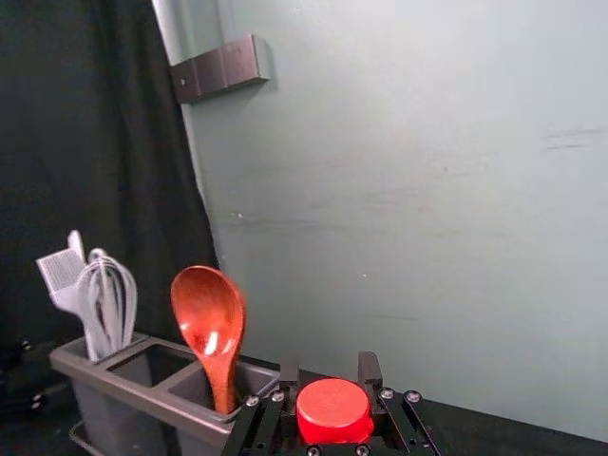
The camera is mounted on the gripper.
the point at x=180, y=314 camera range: 27.8 centimetres
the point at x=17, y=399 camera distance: 37.0 centimetres
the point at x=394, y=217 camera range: 72.7 centimetres
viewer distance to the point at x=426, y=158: 66.9 centimetres
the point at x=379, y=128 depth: 69.9 centimetres
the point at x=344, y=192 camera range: 77.1 centimetres
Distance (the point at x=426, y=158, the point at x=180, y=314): 53.4 centimetres
